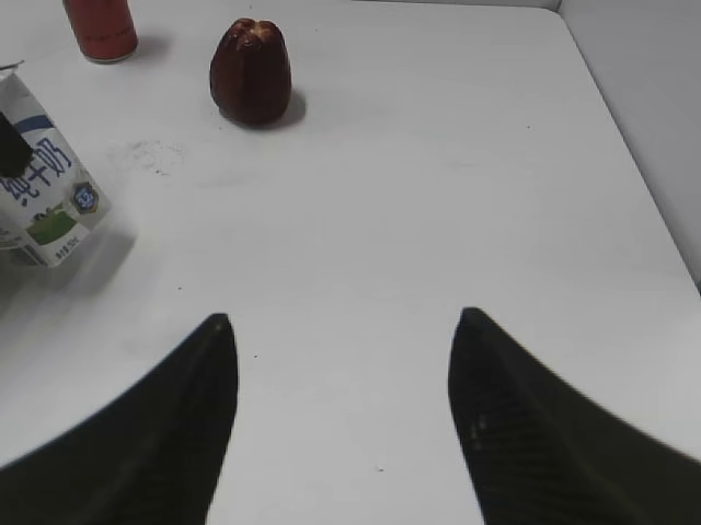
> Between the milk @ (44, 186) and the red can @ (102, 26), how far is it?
26.3 centimeters
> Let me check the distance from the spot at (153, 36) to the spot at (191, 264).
32.1 centimeters
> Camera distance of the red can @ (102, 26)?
52.0 centimeters
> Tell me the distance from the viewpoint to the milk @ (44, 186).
32.9 centimeters
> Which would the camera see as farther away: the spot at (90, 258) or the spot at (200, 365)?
the spot at (90, 258)
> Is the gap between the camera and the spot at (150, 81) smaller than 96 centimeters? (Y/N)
Y
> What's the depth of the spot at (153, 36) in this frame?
58.0 centimeters
